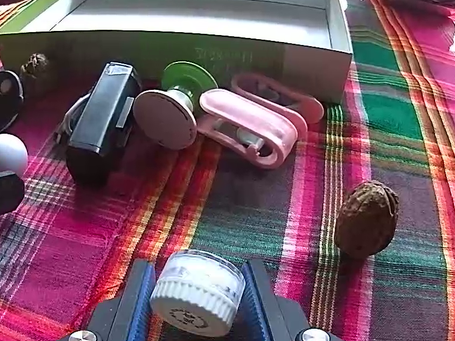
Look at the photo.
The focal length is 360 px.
Is the small white-lidded jar too wide to fit between gripper fingers opened all the way to 2 inches? Answer yes or no.
no
From what you can see on screen, is the white ball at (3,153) up or down from the small white-lidded jar?
up
Which lateral direction should the white ball be displaced in so that it is horizontally centred in the frame, the camera remaining stationary?
right
I'm trying to figure out the layout here. Is the white ball on the left or the right of the cardboard box at (230,18) in the photo?
left
What depth direction, closer to the camera or farther from it, takes the small white-lidded jar to the cardboard box at (230,18)?
farther
In camera depth, does carrying the cardboard box at (230,18) to the white ball take it farther from the lens or closer to the lens?
closer
